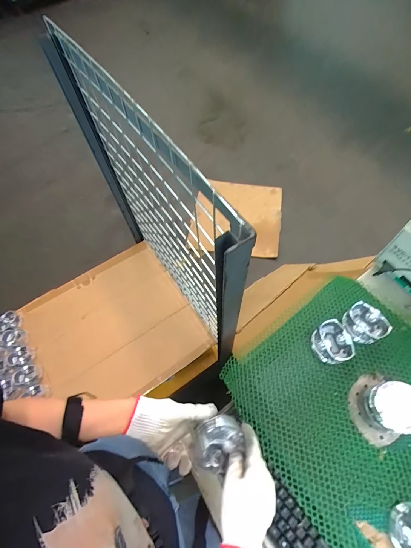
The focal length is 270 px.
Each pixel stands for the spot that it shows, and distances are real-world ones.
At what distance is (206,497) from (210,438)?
0.232m

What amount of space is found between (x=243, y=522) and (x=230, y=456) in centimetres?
8.0

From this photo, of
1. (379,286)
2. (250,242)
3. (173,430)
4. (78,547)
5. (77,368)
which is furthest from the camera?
(77,368)

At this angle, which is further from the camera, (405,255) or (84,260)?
(84,260)

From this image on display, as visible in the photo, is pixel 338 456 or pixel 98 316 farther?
pixel 98 316

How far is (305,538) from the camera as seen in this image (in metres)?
0.506

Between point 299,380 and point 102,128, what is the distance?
2.566 feet

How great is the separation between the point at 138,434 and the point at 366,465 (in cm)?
41.4

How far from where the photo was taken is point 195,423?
463 mm

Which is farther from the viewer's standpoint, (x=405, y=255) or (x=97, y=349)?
(x=97, y=349)

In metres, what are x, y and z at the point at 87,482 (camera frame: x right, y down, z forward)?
(-0.099, 0.176, 0.225)

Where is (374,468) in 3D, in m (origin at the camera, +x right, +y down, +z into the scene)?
(0.306, 0.351, 0.482)

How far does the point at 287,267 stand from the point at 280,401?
97.3cm

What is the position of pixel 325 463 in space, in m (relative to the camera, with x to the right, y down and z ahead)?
(0.220, 0.348, 0.491)

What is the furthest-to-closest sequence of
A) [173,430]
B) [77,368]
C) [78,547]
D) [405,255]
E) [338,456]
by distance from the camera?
[77,368] → [405,255] → [338,456] → [173,430] → [78,547]

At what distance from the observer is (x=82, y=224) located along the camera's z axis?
6.046ft

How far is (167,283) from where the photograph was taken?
44.57 inches

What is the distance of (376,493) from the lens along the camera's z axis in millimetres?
466

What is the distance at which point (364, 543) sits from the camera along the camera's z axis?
44.3cm

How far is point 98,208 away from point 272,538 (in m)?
1.777

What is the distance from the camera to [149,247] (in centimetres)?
118.3

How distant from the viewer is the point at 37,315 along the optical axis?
1.081 meters

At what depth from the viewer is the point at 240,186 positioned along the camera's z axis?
5.967 ft
